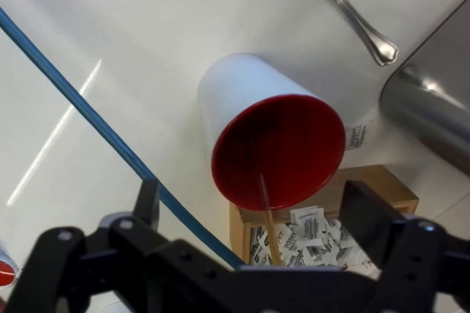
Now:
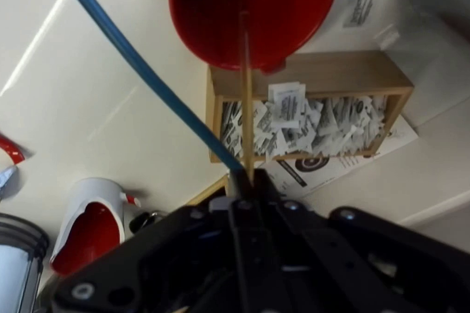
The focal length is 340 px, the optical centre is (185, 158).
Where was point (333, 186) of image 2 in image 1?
hidden
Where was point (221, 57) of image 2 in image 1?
[253, 202]
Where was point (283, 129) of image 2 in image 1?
[308, 247]
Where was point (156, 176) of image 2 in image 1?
hidden
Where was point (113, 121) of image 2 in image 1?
hidden
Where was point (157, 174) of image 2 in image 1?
hidden
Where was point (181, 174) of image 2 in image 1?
hidden
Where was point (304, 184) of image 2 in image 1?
hidden
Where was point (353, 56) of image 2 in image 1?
[357, 173]
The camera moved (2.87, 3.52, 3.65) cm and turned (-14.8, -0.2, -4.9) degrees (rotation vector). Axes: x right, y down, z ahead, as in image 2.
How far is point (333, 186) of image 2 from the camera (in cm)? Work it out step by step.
Same point in image 1: hidden, so can't triangulate
Estimated depth ≈ 48.8 cm
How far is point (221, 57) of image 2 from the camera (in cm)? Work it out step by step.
Same point in image 1: (253, 202)
Lens distortion: small
Without the rotation = (253, 202) rotated by (14.8, 0.2, 4.9) degrees = (254, 120)
Parallax in y = 120 − 57 = 63 px
Pixels from centre = 120 − 158 = -38 px
Depth = (focal length × move down − pixels from centre × move ahead) ÷ parallax = (340 × 3.52 − (-38) × 3.65) ÷ 63 = (1196.8 − (-138.7)) ÷ 63 = 1335.5 ÷ 63 = 21.2 cm
